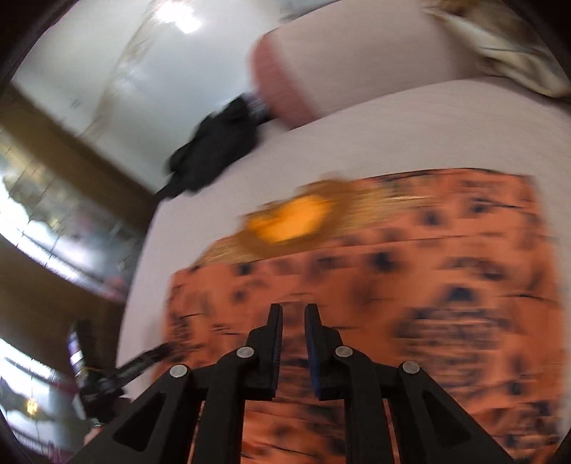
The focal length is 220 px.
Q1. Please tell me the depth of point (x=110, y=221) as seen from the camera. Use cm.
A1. 77.7

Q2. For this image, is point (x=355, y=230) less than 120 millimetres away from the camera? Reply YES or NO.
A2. NO

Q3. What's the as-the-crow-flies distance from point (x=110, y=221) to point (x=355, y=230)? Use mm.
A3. 1089

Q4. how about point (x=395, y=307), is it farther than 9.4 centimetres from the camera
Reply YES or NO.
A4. YES

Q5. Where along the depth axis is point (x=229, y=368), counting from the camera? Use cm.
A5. 6.8

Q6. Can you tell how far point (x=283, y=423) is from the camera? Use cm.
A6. 12.4

